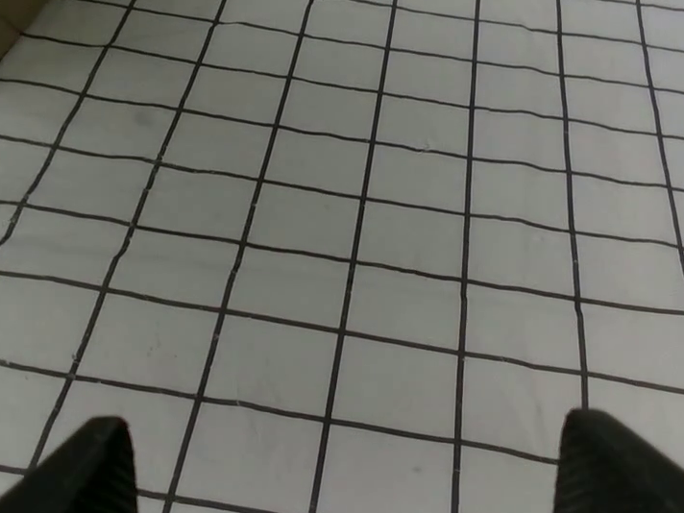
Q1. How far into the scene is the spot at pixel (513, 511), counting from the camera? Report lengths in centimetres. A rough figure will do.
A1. 31 cm

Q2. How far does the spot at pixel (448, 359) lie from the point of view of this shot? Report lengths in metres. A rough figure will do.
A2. 0.34 m

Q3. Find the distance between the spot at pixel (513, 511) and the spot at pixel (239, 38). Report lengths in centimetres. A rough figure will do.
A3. 29 cm

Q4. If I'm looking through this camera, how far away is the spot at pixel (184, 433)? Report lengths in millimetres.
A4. 311 mm

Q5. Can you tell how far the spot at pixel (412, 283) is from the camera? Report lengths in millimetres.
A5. 369 mm

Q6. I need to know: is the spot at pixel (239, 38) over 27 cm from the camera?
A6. yes

